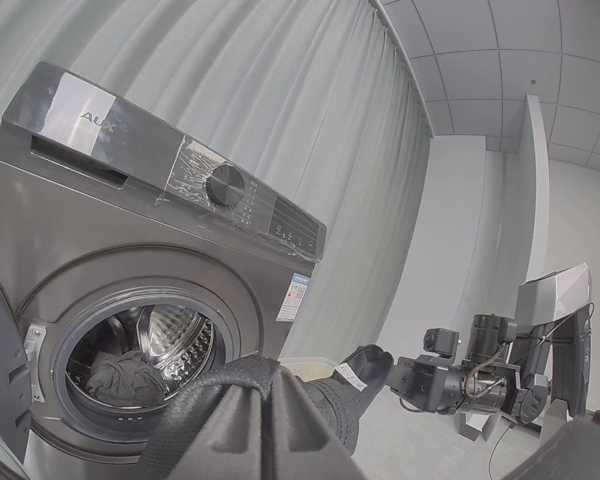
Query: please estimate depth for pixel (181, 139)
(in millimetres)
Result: 264 mm or so.
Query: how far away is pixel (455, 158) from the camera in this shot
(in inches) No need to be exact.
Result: 100 in from the camera.
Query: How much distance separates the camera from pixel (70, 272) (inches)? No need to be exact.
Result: Roughly 7 in from the viewpoint.
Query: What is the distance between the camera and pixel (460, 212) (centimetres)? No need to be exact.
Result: Approximately 238 cm.
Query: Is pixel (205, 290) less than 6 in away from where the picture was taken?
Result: no
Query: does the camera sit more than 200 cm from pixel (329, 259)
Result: no
